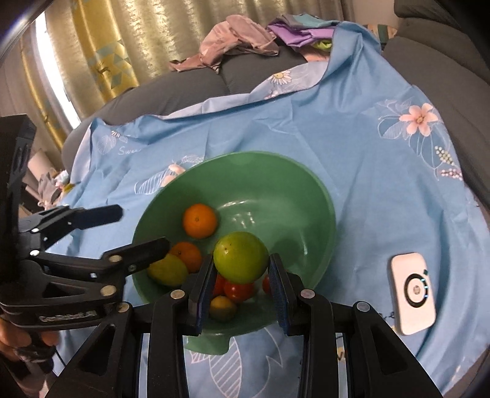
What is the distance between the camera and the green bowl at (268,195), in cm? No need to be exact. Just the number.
24
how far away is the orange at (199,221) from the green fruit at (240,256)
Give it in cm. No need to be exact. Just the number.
14
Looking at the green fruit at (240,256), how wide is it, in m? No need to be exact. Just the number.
0.03
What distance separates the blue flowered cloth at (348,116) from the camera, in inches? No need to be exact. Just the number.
16
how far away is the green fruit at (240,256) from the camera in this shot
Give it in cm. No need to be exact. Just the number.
10
